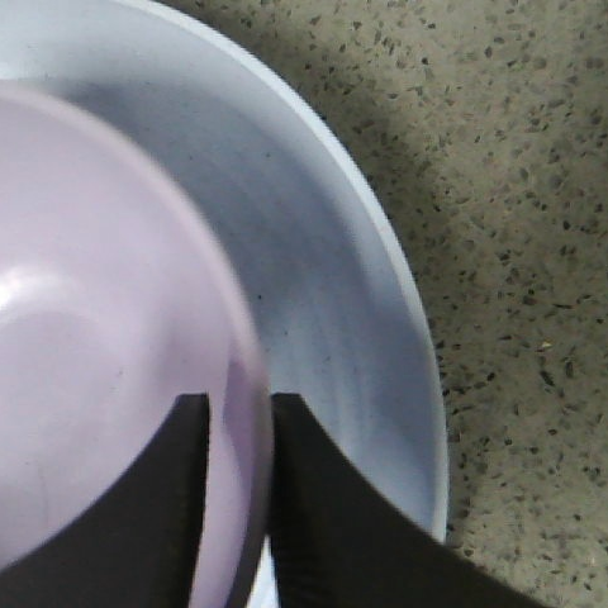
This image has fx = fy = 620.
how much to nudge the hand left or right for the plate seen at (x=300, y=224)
right 0.6 in
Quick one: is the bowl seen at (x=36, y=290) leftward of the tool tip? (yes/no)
yes
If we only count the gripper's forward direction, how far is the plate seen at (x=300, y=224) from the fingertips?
roughly 1.4 in
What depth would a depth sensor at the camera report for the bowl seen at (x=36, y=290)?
roughly 7.0 in
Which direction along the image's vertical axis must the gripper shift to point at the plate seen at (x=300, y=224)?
up
